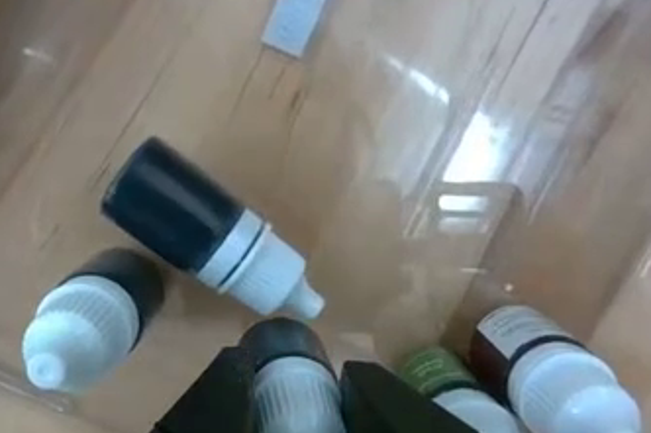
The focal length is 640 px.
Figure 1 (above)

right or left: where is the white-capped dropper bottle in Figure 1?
left

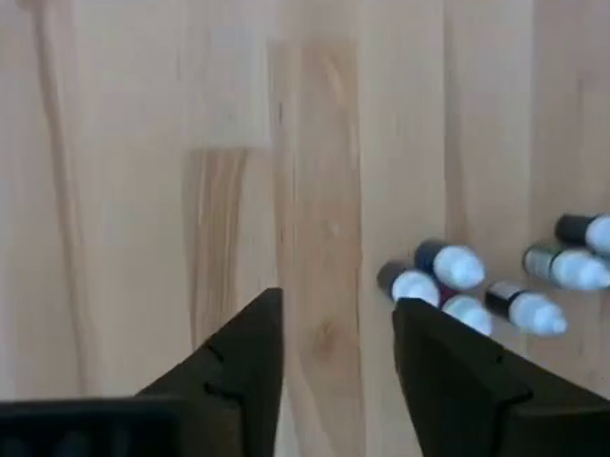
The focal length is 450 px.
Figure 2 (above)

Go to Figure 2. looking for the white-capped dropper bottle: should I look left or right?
right

